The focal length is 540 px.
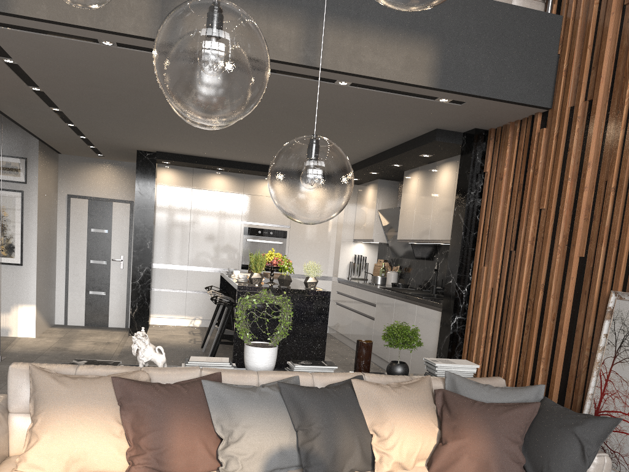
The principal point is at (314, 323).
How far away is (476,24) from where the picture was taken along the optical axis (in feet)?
11.5

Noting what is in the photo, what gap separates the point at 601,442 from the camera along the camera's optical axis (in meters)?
2.67

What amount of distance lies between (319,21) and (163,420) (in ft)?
8.25

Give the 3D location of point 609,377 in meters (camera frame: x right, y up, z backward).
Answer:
(1.66, -0.30, -3.03)

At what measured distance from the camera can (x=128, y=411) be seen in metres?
2.65

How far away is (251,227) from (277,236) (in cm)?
42

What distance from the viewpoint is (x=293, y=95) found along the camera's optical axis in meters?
3.97

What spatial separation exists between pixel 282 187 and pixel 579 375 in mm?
2660

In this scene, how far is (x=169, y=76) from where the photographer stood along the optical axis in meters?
1.04

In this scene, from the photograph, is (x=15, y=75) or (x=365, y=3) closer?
(x=365, y=3)

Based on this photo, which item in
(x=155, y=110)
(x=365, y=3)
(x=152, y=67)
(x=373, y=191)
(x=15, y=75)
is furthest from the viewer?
(x=373, y=191)

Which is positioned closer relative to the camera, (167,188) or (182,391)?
(182,391)

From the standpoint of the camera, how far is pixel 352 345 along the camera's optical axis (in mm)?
7370

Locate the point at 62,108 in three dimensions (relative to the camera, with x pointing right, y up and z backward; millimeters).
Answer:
(-2383, 2032, -5081)

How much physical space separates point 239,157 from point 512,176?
3995 millimetres

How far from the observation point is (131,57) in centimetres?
343

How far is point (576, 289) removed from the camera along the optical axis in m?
3.42

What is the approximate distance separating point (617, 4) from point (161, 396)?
3464 mm

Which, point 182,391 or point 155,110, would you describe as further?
point 155,110

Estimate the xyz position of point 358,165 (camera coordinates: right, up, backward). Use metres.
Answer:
(0.54, 1.94, -6.60)

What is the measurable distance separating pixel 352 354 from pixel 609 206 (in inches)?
162

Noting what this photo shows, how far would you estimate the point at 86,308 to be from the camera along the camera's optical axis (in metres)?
8.65

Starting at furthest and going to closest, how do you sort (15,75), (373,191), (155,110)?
(373,191) > (155,110) > (15,75)
